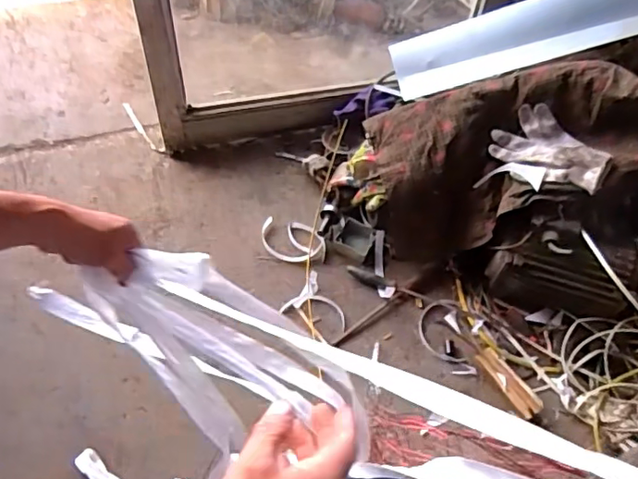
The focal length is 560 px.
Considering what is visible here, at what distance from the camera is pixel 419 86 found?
107.0 centimetres

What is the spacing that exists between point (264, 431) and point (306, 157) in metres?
0.959

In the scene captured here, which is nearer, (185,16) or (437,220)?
(437,220)

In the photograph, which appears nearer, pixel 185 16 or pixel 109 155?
pixel 109 155

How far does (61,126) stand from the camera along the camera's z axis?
4.373 feet

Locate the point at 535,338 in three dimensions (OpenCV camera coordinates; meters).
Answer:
(0.405, 0.186, 1.038)

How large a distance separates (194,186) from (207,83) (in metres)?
0.295

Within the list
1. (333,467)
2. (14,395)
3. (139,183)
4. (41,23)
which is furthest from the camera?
(41,23)

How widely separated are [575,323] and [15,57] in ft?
4.952

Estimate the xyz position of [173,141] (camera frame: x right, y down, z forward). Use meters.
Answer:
(-0.327, -0.219, 1.250)

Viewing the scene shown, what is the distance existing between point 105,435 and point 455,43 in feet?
3.032

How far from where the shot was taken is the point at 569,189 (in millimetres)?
937

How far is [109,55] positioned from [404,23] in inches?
31.82

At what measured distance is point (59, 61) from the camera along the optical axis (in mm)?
1501

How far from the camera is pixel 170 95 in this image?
45.14 inches

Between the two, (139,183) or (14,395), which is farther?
(139,183)

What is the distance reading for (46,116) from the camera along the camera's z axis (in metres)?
1.354

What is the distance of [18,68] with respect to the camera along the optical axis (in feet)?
4.812

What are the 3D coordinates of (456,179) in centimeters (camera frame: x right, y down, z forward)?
(24.4, -10.6, 99.0)

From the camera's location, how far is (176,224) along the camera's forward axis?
45.92 inches

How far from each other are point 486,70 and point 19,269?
3.141ft

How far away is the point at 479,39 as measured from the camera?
3.433 ft

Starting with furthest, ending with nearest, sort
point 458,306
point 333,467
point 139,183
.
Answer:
point 139,183
point 458,306
point 333,467
